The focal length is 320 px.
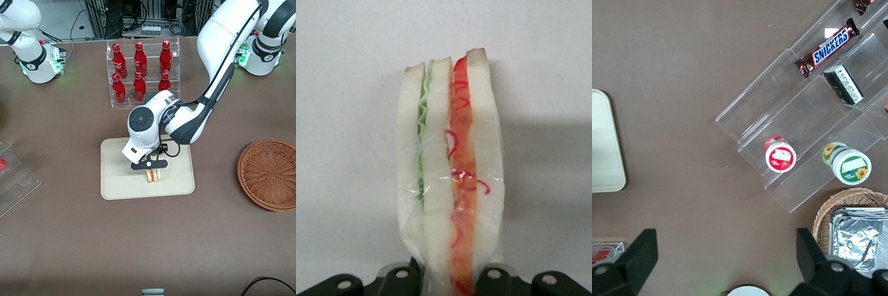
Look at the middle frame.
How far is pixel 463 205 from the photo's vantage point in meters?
0.138

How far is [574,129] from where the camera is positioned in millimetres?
206

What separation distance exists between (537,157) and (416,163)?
0.100 meters

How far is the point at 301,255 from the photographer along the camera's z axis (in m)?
0.261

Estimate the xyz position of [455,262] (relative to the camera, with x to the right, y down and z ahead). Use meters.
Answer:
(0.005, 0.047, 0.132)

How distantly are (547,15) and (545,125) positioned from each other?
0.226 ft

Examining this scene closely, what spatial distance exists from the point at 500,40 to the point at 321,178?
15.9 cm

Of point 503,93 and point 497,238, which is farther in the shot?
point 503,93

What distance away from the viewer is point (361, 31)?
0.699 feet

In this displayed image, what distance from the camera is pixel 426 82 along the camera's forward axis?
166mm

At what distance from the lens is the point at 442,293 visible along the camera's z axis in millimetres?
130

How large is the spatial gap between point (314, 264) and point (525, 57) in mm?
221

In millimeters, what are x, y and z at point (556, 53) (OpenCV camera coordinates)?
(71, -60, 197)

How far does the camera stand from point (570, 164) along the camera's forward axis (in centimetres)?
21.2

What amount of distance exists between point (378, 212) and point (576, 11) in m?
0.191

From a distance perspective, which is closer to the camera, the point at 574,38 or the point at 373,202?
the point at 574,38

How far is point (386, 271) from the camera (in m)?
0.123

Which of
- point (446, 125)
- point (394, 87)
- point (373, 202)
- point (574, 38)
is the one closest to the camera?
point (446, 125)

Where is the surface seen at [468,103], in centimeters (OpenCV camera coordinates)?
(1.2, -2.1, 15.4)

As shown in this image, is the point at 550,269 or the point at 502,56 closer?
the point at 502,56

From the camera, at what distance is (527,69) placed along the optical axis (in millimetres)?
202

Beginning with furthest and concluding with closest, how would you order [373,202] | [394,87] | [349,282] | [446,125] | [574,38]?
[373,202] > [394,87] > [574,38] > [446,125] > [349,282]

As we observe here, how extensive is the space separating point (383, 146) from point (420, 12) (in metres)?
0.092
